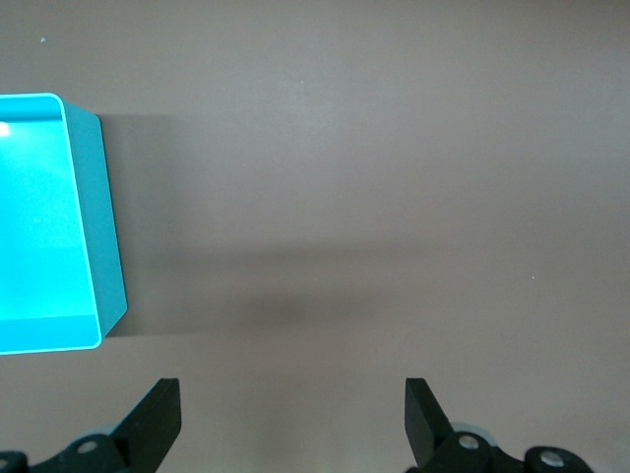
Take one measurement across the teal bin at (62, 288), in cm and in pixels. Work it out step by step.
True size ~ 32.4 cm
Opposite edges: (63, 101), (63, 350)
Apparent size = 350 - 101 = 249 px
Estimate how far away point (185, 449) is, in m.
0.662
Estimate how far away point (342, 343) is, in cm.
63.4
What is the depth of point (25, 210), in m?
0.561
